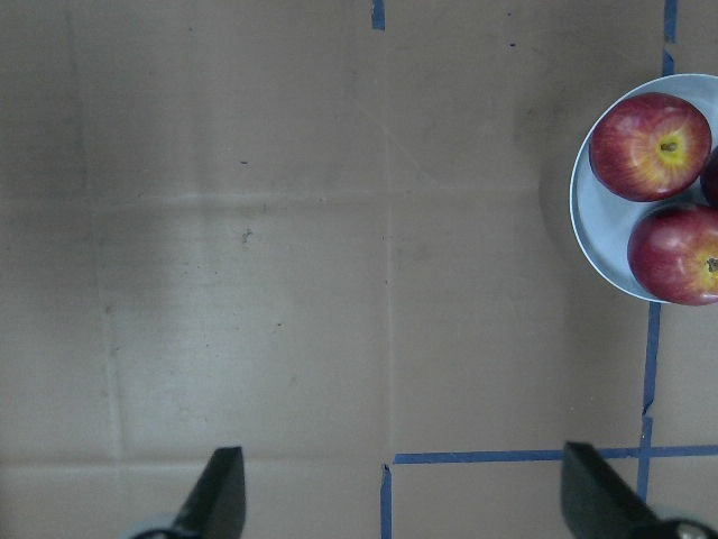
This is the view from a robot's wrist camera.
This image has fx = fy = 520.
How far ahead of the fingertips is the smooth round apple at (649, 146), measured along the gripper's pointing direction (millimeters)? 218 mm
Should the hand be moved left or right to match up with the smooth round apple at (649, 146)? right
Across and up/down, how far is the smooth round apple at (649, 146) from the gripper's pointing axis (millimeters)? right 187 mm / up 123 mm
